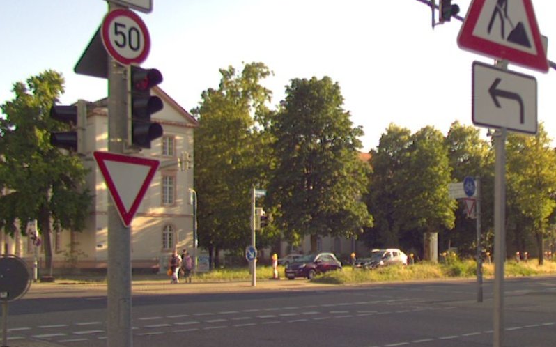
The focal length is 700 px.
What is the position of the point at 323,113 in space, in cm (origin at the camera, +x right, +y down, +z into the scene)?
(386, -475, 5778)

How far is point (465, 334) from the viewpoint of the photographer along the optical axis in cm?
1223

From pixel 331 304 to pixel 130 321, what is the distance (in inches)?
285

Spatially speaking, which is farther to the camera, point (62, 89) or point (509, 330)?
point (62, 89)

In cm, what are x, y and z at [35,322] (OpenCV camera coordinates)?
(-508, 309, 1508)

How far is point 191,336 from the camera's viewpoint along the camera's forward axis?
1236 centimetres

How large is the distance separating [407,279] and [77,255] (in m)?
33.9

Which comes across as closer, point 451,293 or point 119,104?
point 451,293

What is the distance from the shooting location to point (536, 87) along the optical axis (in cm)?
368

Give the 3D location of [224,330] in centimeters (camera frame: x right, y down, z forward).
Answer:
(-100, 288, 1304)

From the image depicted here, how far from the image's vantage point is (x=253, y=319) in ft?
50.6

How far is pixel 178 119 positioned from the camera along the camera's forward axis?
62265mm

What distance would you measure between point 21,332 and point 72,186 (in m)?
49.5

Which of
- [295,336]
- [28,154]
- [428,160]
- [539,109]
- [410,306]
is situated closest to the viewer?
[539,109]

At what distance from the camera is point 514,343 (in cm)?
1088

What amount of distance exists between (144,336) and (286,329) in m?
2.75

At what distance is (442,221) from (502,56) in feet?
221

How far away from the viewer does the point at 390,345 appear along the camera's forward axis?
10739 millimetres

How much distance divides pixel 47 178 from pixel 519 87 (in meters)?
54.5

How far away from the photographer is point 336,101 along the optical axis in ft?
198

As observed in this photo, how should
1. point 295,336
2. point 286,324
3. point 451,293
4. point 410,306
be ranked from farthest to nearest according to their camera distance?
1. point 451,293
2. point 410,306
3. point 286,324
4. point 295,336

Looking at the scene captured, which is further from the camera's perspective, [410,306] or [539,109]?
[410,306]

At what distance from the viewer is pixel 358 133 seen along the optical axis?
62.1 metres
